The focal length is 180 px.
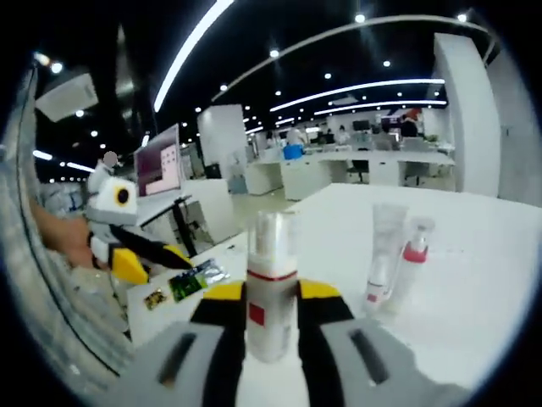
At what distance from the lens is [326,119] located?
5403mm

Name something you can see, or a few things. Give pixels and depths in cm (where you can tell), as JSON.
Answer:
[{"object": "monitor", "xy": [157, 161], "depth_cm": 55.4}, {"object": "tube", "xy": [385, 246], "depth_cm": 20.2}, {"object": "red band", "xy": [271, 279]}]

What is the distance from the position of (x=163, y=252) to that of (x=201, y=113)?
17.074 feet

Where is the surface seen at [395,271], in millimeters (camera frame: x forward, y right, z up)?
(182, 166, -94)

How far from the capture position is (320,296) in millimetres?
84

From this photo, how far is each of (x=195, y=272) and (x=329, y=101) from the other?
254.33 inches

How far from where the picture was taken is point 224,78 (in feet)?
10.028

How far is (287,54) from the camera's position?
253.0cm

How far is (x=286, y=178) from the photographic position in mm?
3063

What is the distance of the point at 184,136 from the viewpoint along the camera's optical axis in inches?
194.02

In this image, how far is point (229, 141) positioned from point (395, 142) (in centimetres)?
413.9

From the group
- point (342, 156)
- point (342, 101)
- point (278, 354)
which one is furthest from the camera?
point (342, 101)

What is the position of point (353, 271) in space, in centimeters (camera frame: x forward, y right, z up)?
(33.2, 17.7, -15.0)

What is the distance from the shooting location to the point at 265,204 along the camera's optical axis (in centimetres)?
328.1

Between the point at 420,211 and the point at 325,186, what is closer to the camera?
the point at 420,211

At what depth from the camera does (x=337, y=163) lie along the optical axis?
286.4 cm

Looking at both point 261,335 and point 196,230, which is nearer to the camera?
point 261,335

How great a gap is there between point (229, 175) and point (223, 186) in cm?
257.5
